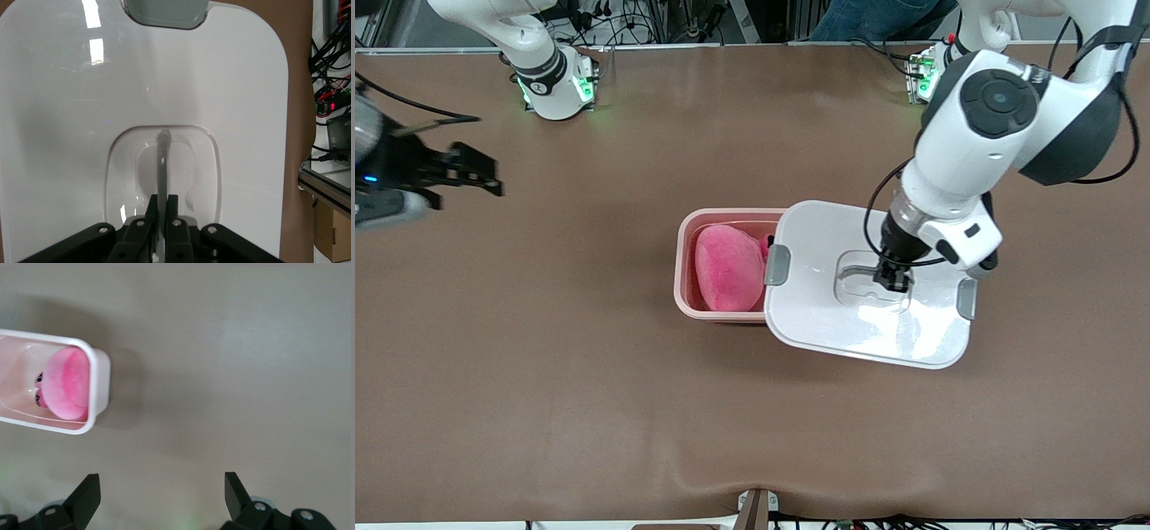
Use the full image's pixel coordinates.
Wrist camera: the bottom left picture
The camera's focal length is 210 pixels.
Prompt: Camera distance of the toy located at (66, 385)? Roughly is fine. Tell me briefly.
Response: 510 mm, roughly.

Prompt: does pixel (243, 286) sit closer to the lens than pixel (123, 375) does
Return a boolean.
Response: True

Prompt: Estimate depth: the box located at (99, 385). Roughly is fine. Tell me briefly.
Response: 539 mm, roughly.

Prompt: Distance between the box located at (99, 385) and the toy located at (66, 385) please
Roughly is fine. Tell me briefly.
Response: Just about 75 mm.

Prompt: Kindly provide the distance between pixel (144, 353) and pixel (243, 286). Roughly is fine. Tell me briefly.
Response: approx 314 mm

